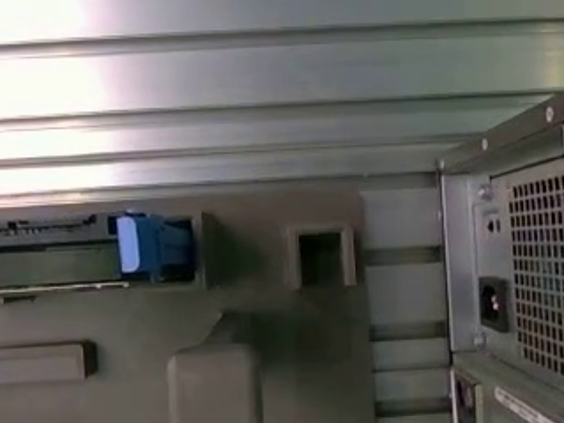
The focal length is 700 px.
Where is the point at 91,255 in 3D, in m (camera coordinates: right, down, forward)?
(-0.058, 0.013, 0.212)

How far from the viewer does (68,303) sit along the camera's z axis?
1.172 ft

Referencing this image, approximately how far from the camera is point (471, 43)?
14.82 inches

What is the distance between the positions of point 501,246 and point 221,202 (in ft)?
0.463

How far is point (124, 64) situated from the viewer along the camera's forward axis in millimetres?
372

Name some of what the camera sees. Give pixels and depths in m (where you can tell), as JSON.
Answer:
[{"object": "disk", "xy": [11, 252], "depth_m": 0.213}, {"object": "fixture plate", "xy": [251, 319]}]

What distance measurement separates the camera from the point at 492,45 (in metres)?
0.377

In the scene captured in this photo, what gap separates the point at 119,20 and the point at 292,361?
0.662 ft

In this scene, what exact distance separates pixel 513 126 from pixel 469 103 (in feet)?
0.413

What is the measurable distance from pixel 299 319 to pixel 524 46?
19.0 cm

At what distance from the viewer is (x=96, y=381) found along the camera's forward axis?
0.355 metres

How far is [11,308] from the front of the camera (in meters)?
0.356

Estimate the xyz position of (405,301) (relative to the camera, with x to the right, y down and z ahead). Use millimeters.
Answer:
(65, 48, 368)

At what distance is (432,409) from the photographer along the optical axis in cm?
36.5

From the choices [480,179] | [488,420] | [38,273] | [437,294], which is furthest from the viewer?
[437,294]

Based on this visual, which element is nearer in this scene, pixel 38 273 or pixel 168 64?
pixel 38 273

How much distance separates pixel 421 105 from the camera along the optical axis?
0.374 m

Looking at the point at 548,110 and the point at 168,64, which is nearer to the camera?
the point at 548,110
